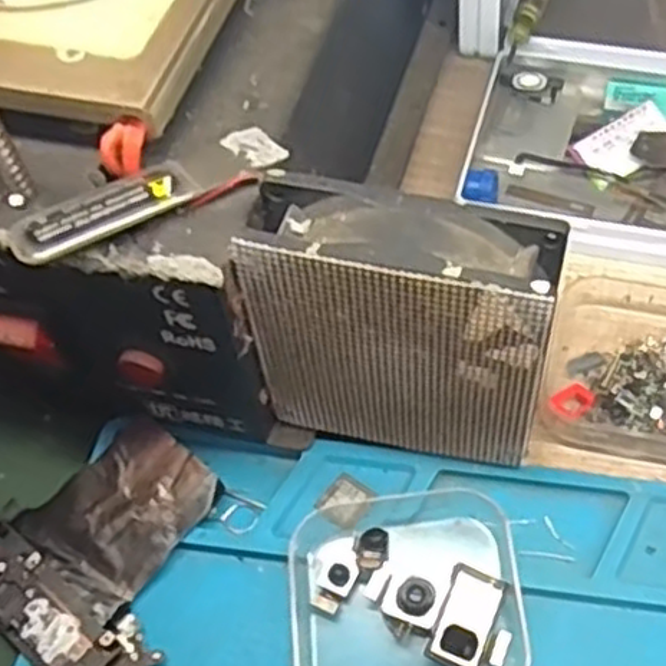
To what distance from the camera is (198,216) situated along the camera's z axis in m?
0.23

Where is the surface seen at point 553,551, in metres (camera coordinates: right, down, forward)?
(0.066, 0.066, 0.252)

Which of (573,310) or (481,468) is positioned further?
(573,310)

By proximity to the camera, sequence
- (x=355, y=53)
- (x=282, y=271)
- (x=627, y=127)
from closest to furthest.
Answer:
(x=282, y=271), (x=355, y=53), (x=627, y=127)

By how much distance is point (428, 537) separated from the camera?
253 mm

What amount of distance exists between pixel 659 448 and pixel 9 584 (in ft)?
0.67

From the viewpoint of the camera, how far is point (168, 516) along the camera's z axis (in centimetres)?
26.9

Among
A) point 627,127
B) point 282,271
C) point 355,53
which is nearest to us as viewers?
point 282,271

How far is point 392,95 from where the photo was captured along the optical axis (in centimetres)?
36.6

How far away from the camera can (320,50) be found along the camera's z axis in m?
0.27

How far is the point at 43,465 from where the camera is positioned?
0.29 m

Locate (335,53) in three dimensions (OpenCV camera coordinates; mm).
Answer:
(2, -85, 283)

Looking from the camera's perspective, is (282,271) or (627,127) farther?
(627,127)

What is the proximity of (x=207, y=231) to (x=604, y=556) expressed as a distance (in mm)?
144

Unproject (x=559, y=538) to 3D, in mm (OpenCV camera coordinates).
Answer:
(68, 62, 255)

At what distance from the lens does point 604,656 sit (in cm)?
23.2

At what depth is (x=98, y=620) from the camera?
253 millimetres

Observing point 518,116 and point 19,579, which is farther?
point 518,116

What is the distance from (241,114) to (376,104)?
0.348ft

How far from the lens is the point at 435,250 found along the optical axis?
0.704ft

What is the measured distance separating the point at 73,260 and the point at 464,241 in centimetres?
9.5

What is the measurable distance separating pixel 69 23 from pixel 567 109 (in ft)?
0.68
